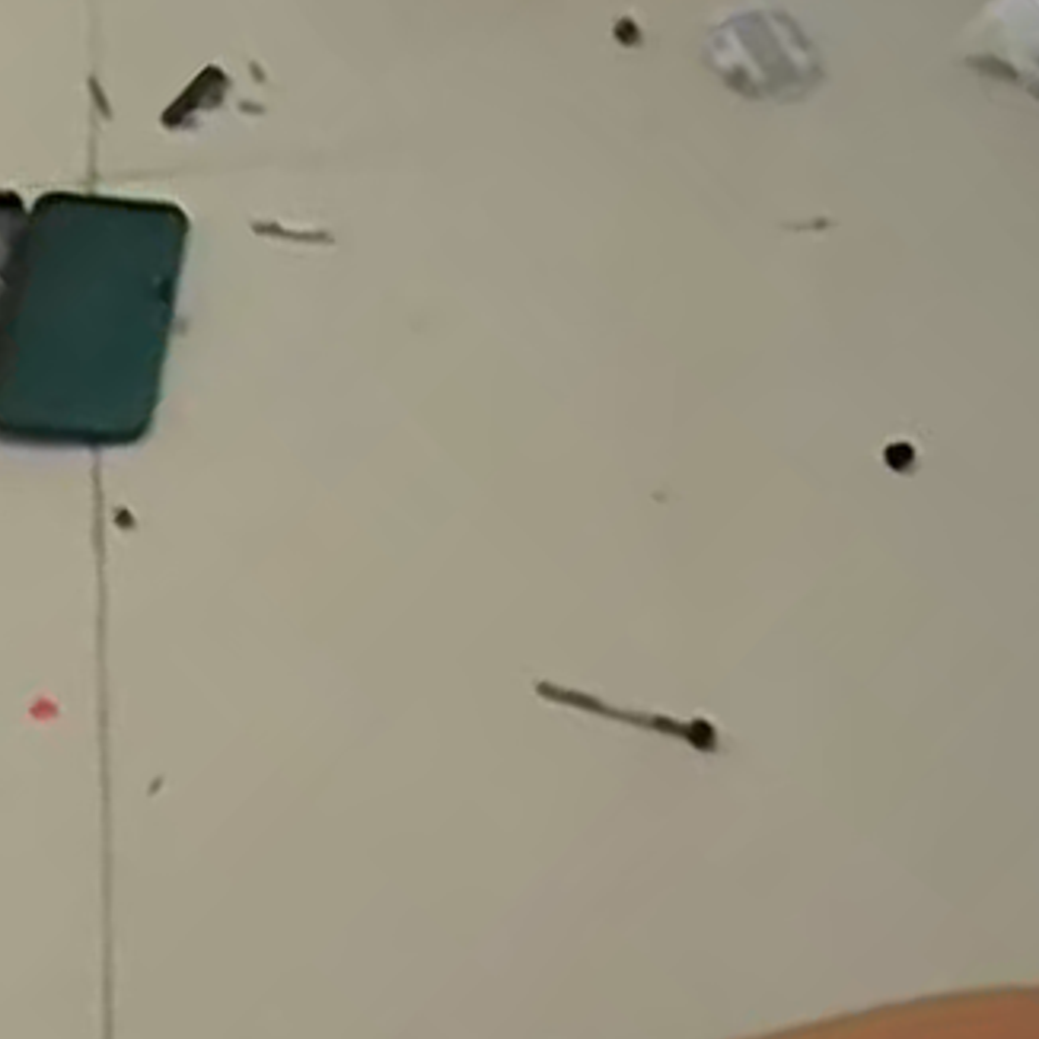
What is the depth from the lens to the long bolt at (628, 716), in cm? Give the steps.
Opposite edges: (535, 682), (719, 742)
Physical span across the view ≈ 12.0 cm
Span in the image = √((719 - 535)² + (742 - 682)²) = 194 px
Focal length ≈ 2130 px
Depth = focal length · physical span / span in the image = 2130 · 12.0 / 194 = 131.8 cm
